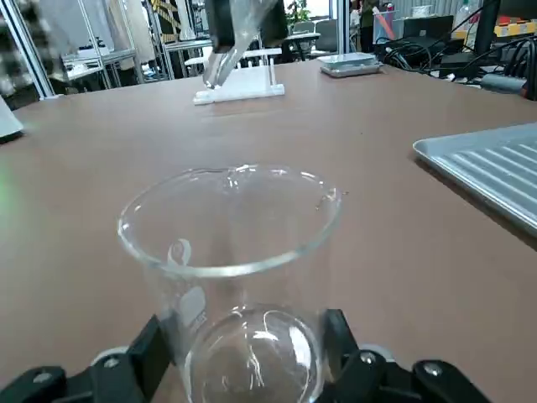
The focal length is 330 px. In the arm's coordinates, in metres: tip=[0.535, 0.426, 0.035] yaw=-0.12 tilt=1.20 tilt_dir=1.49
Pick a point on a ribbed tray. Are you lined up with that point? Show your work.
Ribbed tray: pixel (492, 163)
Spot straight below the gripper: (251, 316)
Offset right in the image: about 0.239 m
Offset up in the image: about 0.205 m
Image right, in the arm's axes = (cos(yaw), sin(yaw)) = (cos(-0.12), sin(-0.12)) = (0.993, -0.120)
Image up, in the arm's axes = (-sin(yaw), cos(yaw)) = (0.120, 0.993)
Move = offset right * image right + offset up * image up = 0.239 * (0.993, -0.120) + 0.205 * (0.120, 0.993) = (0.262, 0.175) m
New position = tip + move = (0.535, 0.426) + (0.262, 0.175) = (0.797, 0.601) m
Length of the move = sqrt(0.262^2 + 0.175^2) = 0.315 m
Lined up (within 0.02 m)? 0.315 >= 0.02, so no
